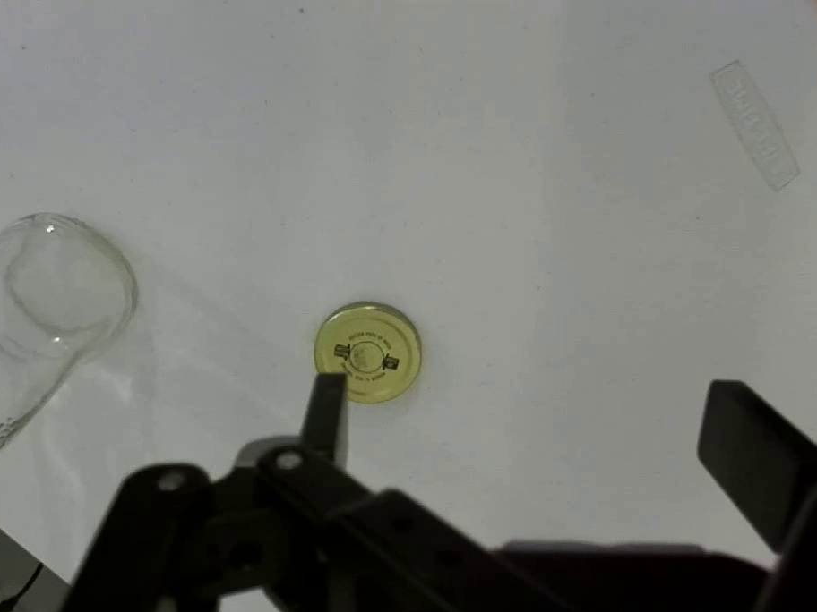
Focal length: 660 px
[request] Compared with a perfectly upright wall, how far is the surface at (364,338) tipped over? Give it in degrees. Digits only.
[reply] 84
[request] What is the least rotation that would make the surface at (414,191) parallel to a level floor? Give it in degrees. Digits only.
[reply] 0
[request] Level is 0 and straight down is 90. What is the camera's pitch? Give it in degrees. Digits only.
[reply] 68
